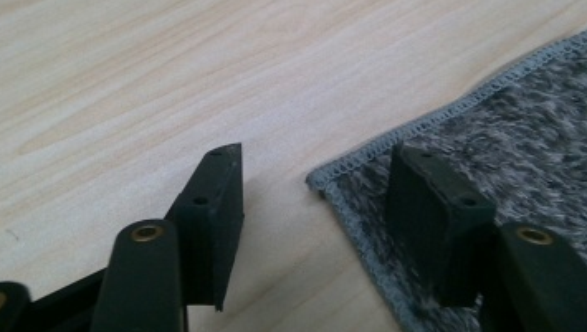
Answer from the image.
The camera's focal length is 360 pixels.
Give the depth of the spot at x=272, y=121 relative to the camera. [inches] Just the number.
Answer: 4.7
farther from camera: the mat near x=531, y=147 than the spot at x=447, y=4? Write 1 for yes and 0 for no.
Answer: 0
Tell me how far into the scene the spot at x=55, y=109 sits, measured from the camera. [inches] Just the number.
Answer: 4.7
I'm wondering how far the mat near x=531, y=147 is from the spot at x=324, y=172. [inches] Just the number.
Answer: 2.7
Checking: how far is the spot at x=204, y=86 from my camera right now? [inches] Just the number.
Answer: 4.9
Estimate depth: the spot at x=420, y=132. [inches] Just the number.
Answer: 4.7
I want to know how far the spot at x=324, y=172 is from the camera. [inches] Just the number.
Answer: 4.5
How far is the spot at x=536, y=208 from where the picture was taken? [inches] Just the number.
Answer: 4.4
